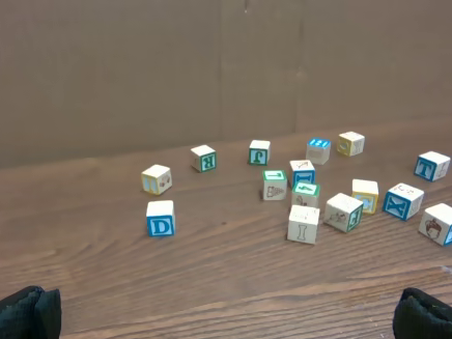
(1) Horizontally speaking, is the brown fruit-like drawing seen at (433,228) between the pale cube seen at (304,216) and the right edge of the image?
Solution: yes
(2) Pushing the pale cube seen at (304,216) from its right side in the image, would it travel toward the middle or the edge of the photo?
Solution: the middle
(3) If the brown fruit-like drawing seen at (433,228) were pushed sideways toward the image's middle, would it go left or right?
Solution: left
